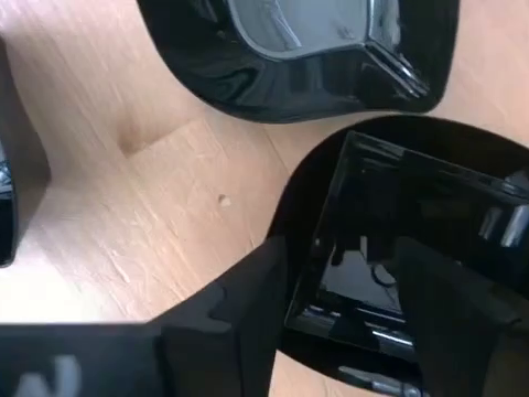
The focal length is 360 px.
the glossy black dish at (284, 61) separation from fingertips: 5.9 cm
